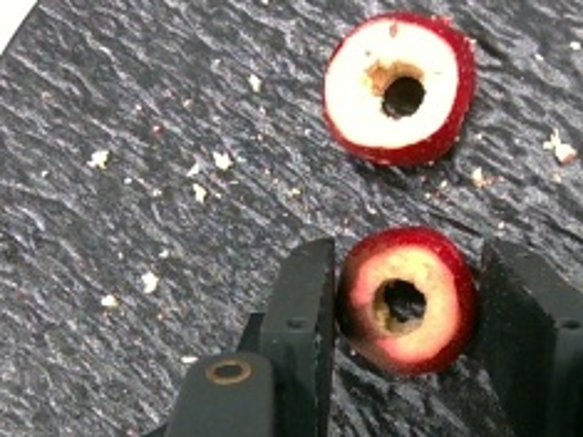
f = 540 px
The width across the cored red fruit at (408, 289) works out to 22 mm.
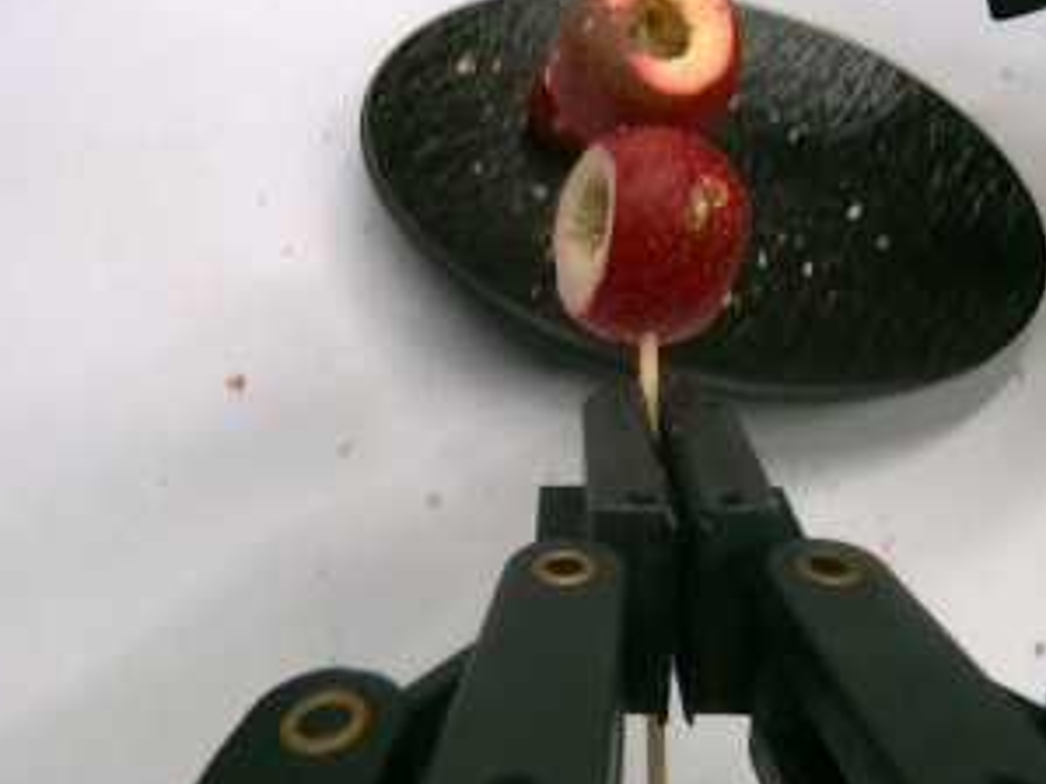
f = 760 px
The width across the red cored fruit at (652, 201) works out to 25 mm.
